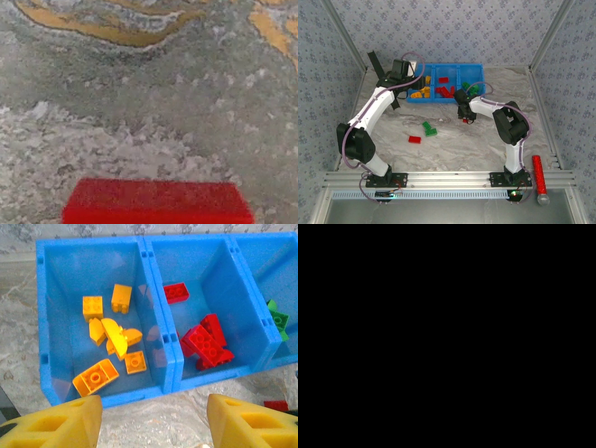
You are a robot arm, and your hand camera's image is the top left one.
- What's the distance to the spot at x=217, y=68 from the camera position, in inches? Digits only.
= 3.4
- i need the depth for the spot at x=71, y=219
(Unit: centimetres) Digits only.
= 7.1
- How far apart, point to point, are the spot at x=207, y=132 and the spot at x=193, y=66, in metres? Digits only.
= 0.013
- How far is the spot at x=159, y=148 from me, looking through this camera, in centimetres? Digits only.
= 8.8
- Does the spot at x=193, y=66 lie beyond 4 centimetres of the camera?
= yes
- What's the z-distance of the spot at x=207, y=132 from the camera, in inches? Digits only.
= 3.4
